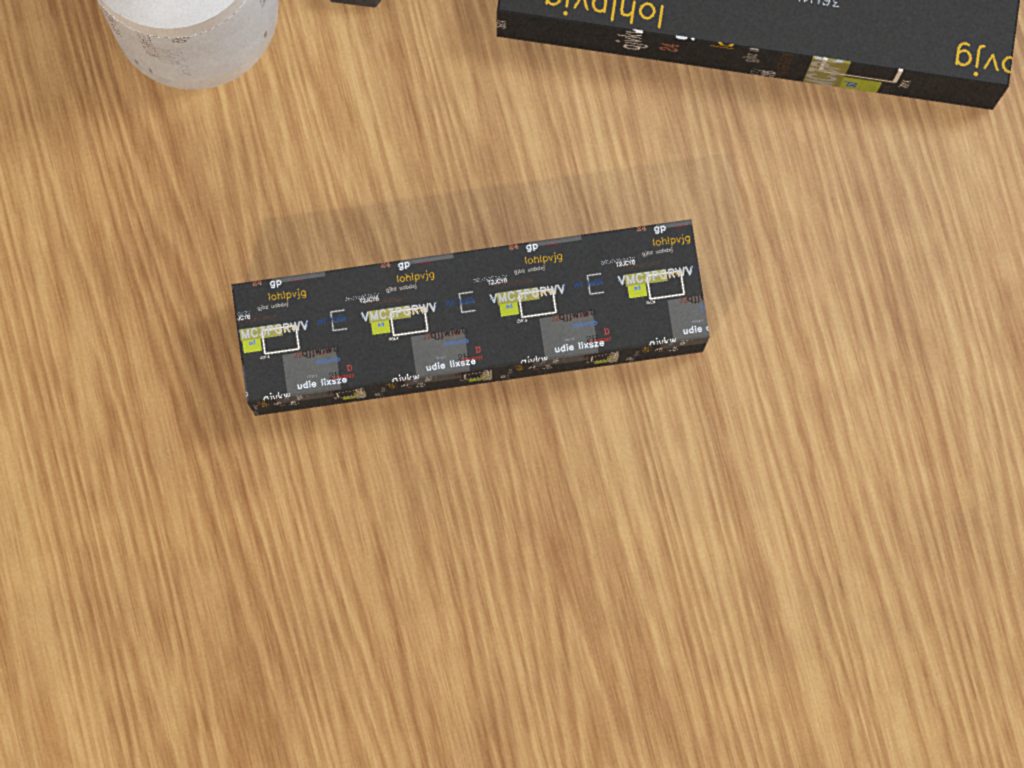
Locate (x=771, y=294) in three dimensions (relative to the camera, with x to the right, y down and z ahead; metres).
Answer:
(0.105, -0.036, 1.260)

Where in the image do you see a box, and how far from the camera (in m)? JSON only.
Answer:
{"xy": [470, 317], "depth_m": 1.215}

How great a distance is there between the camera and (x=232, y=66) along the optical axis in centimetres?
125.1

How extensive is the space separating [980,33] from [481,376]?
0.782 feet

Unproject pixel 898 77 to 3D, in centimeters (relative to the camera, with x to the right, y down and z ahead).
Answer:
(15.3, -12.2, 124.0)

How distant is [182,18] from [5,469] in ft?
0.672

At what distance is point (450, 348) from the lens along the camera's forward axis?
121.3 cm

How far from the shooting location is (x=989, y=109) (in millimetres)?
1269

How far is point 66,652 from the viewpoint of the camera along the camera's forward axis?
123.9cm

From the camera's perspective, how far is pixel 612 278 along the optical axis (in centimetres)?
121.7

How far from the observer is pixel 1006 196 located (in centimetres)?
126.6

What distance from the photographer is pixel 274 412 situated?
1.249m

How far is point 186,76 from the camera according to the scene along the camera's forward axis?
4.091ft

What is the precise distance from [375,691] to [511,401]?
12.8cm

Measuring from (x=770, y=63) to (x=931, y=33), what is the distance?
0.065m
